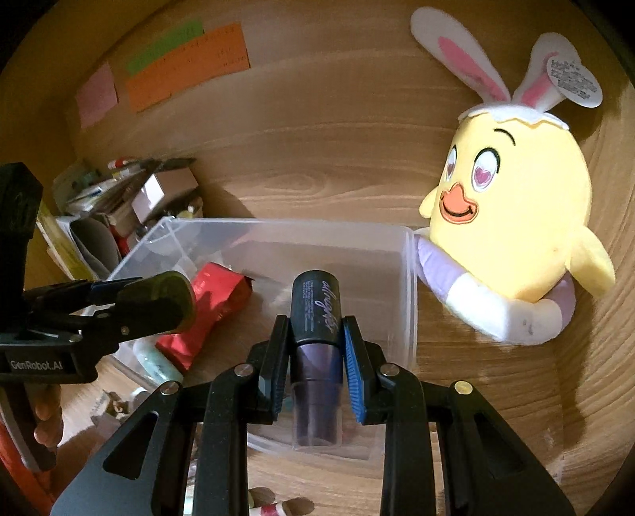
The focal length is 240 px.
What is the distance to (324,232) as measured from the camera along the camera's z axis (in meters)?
0.195

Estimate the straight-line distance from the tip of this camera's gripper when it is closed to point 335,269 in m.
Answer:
0.100

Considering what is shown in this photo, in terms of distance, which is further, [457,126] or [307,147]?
[307,147]

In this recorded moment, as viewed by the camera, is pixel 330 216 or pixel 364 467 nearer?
pixel 364 467

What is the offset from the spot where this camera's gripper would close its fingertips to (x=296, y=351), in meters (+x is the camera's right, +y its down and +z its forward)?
(-0.008, 0.001, -0.027)

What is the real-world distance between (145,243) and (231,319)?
12.4 cm

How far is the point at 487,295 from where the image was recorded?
0.114 m

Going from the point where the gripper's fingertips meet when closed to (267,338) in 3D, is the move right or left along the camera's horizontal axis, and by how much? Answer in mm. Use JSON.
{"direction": "left", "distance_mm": 41}

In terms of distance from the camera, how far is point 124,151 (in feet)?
0.957

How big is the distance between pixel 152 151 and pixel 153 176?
95 millimetres

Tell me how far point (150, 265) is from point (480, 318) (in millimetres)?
294

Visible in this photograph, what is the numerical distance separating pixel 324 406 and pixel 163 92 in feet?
1.228

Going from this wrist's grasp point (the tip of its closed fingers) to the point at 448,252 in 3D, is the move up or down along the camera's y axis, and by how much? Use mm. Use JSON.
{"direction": "up", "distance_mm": 44}

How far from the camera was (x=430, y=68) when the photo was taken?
0.158 meters

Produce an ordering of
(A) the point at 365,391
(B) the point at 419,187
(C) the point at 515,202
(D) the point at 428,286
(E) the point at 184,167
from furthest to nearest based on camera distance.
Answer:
(E) the point at 184,167, (B) the point at 419,187, (D) the point at 428,286, (C) the point at 515,202, (A) the point at 365,391

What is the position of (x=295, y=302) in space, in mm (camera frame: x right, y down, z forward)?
(-8, 19, 117)

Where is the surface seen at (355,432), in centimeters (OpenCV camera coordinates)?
(3.0, 11.6, 13.9)

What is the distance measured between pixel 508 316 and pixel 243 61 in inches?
12.67

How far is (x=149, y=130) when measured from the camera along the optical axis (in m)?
0.263

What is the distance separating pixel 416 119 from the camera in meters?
0.201

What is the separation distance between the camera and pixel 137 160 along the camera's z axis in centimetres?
29.8

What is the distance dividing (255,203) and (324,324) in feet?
0.828

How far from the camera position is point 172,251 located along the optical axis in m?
0.254

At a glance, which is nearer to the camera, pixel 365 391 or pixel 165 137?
pixel 365 391

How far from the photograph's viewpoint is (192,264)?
0.911ft

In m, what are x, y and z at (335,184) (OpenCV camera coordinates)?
(0.027, -0.093, 0.277)

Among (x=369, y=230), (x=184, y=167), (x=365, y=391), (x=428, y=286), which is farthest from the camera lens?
(x=184, y=167)
